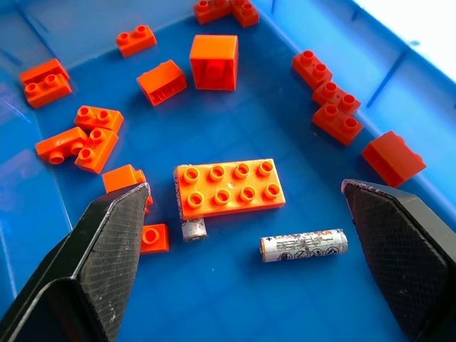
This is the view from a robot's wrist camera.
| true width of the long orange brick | 3.0 cm. |
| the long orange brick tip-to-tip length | 6.2 cm. |
